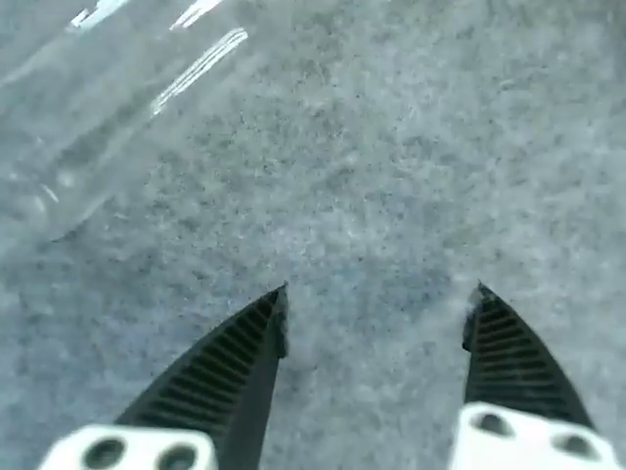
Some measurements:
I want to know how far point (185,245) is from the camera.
13.4 cm
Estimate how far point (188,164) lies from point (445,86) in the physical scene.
8.0 cm
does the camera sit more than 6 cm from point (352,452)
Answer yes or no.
Yes
